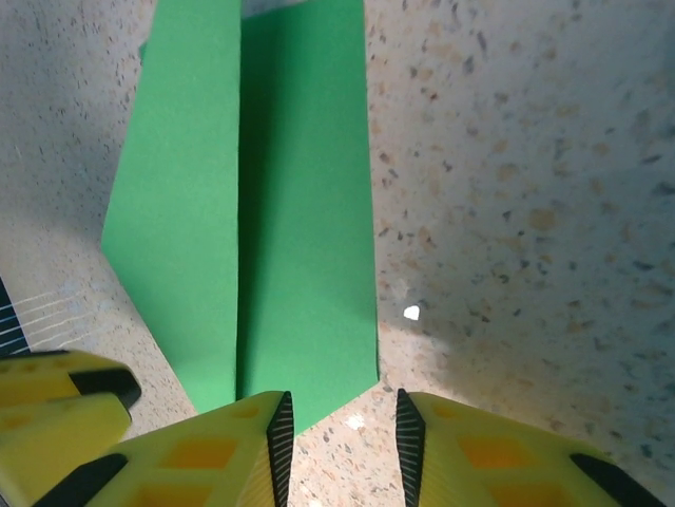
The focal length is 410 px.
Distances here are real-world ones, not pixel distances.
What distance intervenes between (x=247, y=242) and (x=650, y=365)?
104 millimetres

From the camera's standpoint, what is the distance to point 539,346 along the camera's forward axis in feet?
0.262

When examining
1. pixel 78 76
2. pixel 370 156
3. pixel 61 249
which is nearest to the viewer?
pixel 370 156

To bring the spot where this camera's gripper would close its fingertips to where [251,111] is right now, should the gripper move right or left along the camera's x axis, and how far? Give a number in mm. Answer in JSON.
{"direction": "left", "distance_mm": 25}

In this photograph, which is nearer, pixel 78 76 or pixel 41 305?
pixel 78 76

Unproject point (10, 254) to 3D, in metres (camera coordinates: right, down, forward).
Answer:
(-0.368, -0.004, 0.457)

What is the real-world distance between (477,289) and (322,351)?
57mm

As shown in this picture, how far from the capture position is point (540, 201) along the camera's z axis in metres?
0.071

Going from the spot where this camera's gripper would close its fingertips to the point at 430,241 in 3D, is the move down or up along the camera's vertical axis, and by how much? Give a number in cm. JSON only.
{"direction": "up", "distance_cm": 3.8}

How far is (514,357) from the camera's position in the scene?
0.084m

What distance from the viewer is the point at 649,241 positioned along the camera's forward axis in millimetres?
63

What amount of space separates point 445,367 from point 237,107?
8.2 centimetres

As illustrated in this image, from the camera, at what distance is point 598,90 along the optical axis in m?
0.061

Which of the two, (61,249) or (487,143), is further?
(61,249)

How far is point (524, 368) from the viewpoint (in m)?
0.083

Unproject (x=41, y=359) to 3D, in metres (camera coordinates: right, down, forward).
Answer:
(-0.123, 0.042, 0.169)

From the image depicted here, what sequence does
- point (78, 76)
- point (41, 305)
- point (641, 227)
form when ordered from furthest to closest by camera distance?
point (41, 305), point (78, 76), point (641, 227)

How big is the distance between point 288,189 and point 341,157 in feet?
0.068

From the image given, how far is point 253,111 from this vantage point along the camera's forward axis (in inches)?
4.37

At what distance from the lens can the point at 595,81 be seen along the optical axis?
61mm

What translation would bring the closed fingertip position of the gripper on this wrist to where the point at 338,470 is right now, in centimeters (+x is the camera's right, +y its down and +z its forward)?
(-0.2, 3.9, 5.0)

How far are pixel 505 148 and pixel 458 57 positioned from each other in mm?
18

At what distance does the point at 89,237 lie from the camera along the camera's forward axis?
0.246m

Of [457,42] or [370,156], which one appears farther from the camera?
[370,156]

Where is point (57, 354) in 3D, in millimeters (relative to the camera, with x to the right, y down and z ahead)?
(-121, 41, 175)

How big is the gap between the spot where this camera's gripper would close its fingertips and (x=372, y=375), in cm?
2.3

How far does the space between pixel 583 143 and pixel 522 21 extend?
21 mm
